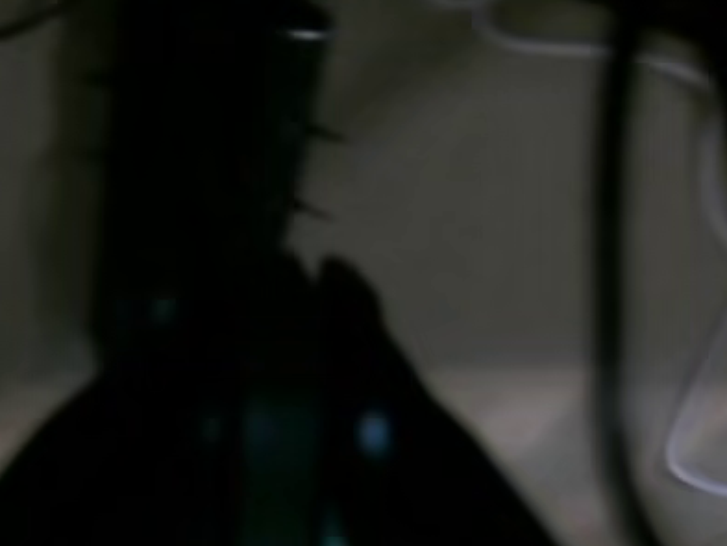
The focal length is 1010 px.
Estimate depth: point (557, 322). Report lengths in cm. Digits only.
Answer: 83.8
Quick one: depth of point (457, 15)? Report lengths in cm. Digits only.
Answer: 68.1
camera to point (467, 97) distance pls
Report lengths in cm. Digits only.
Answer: 71.3
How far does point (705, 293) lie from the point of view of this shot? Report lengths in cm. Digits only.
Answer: 89.0
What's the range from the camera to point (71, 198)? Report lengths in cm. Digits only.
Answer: 64.6
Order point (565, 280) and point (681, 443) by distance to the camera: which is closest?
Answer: point (565, 280)
